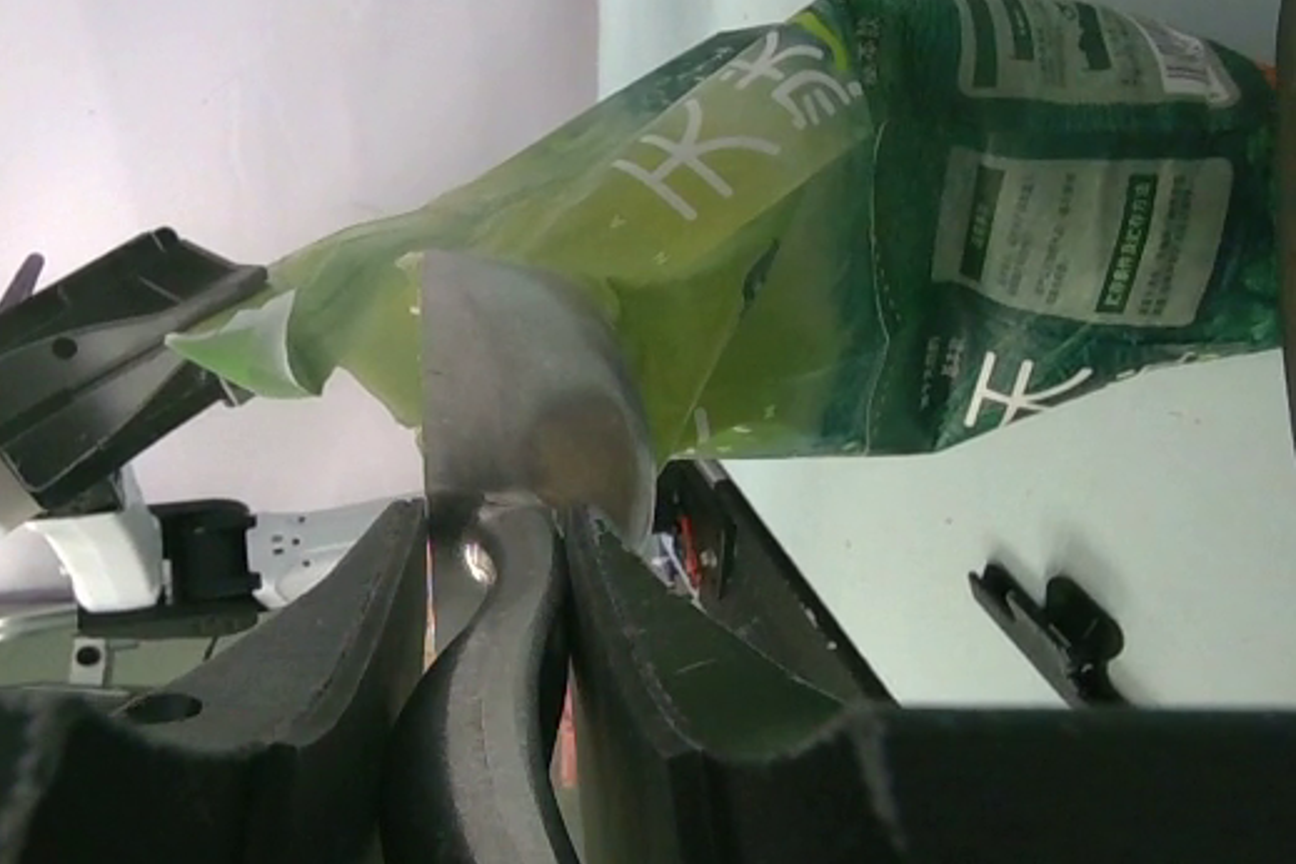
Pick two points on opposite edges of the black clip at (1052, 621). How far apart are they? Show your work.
True size ~ 6.2 cm
Opposite edges: (996, 565), (1107, 677)
Apparent size = sqrt((1107 - 996)**2 + (677 - 565)**2) = 158 px
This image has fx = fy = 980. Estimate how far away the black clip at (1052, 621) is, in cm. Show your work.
Distance from the camera = focal length * true size / apparent size = 980 * 6.2 / 158 = 38.5 cm
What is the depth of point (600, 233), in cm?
22.7
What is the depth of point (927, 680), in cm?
47.4
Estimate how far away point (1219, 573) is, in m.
0.301
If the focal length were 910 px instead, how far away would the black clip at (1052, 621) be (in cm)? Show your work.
Distance from the camera = focal length * true size / apparent size = 910 * 6.2 / 158 = 35.7 cm
